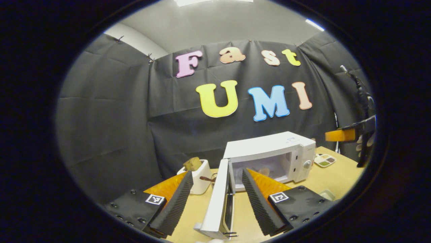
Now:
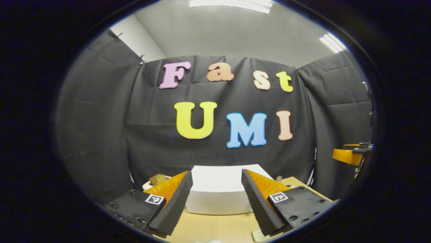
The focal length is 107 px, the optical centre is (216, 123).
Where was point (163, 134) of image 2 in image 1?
[188, 118]
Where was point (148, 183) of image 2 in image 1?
[183, 169]
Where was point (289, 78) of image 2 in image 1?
[294, 54]
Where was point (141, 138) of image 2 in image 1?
[168, 126]
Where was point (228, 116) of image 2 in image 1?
[249, 91]
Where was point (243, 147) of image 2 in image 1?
[269, 119]
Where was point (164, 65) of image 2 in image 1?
[176, 57]
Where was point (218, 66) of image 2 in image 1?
[228, 51]
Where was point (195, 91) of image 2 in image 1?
[212, 74]
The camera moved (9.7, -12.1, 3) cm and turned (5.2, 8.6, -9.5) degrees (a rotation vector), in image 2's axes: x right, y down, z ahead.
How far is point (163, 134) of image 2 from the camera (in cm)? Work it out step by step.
Match in image 1: (188, 118)
Lens distortion: too large to triangulate
Depth by eye: about 79.2 cm
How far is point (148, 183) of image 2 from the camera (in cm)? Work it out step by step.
Match in image 1: (183, 169)
Lens distortion: too large to triangulate
Depth by eye: about 45.0 cm
